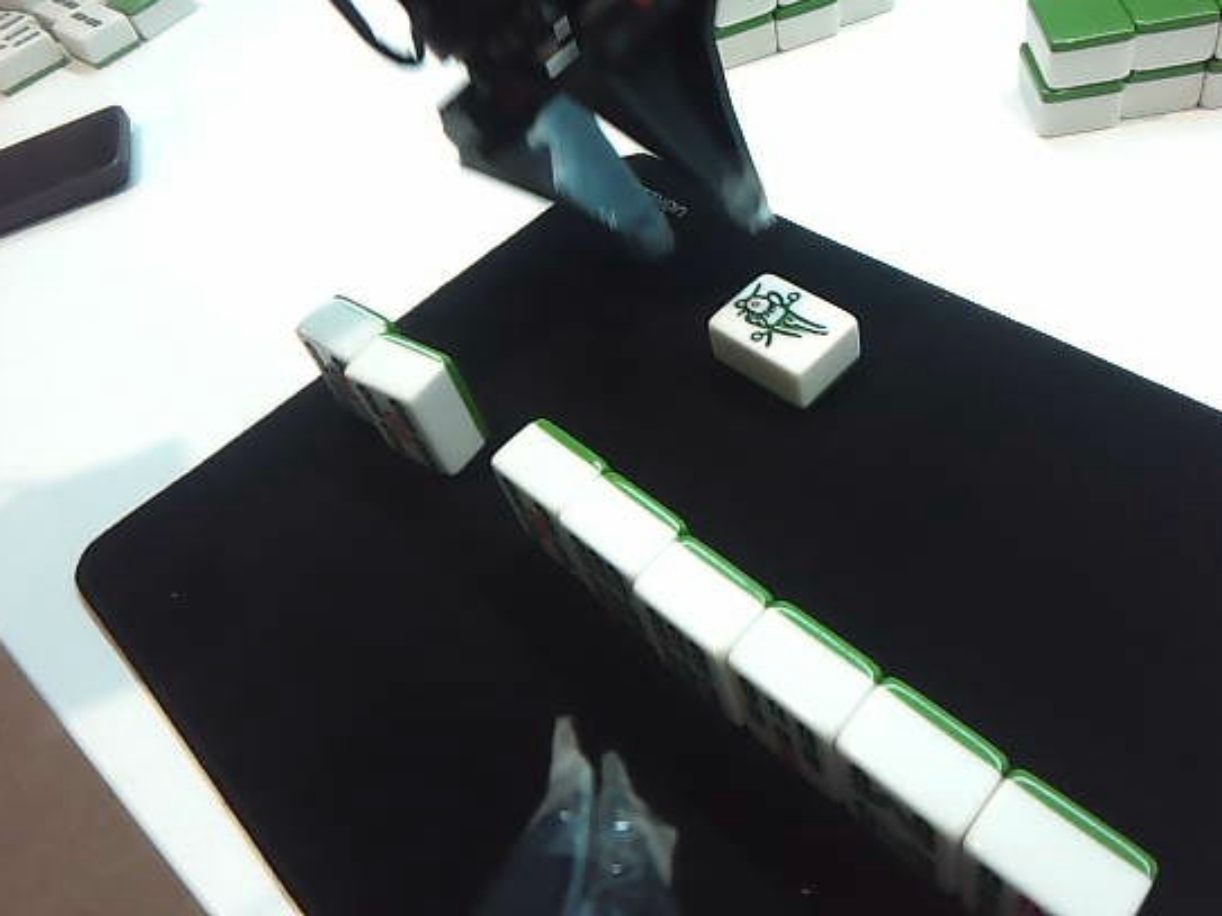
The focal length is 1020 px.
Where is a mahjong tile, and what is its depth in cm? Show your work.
Position in the image: (784, 336)
Edge pixels: (727, 303), (842, 372)
Apparent size = sqrt((842 - 727)**2 + (372 - 303)**2) = 134 px
Physical size ~ 4.8 cm
Depth = focal length * physical size / apparent size = 1020 * 4.8 / 134 = 36.5 cm
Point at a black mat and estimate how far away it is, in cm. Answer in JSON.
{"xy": [1214, 579], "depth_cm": 28.7}
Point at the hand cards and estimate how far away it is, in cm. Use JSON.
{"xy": [734, 658], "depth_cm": 24.8}
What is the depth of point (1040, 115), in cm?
43.3
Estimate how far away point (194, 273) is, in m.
0.479
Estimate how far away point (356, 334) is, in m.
0.353
